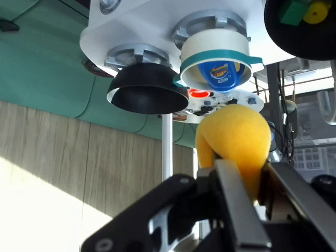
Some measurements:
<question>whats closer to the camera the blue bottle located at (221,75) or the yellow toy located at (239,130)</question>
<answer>yellow toy</answer>
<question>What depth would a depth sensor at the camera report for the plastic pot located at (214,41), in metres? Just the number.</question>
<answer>0.383</answer>
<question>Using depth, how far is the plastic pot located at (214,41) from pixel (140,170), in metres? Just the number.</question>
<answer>2.888</answer>
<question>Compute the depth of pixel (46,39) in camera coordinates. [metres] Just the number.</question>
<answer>1.887</answer>
